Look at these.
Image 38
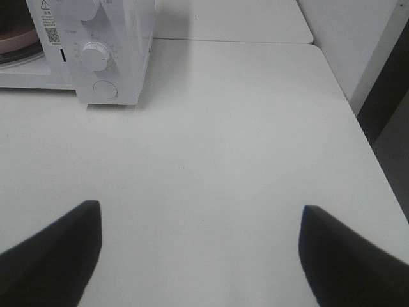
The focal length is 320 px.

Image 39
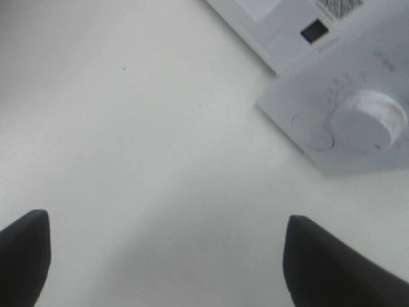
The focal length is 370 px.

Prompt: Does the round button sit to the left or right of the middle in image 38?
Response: left

